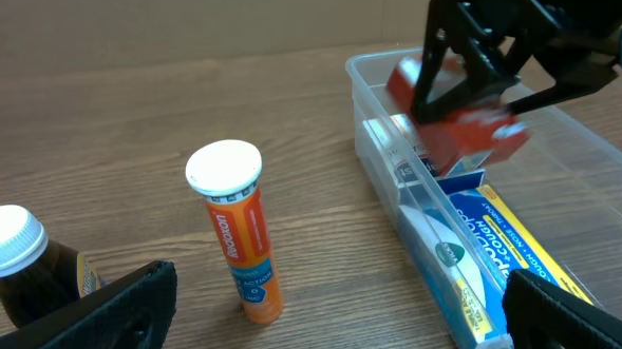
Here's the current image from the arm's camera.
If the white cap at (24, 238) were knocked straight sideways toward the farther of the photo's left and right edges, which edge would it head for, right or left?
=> Right
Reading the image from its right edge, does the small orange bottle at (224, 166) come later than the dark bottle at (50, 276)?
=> No
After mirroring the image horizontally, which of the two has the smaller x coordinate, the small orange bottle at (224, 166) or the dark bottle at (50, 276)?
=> The small orange bottle
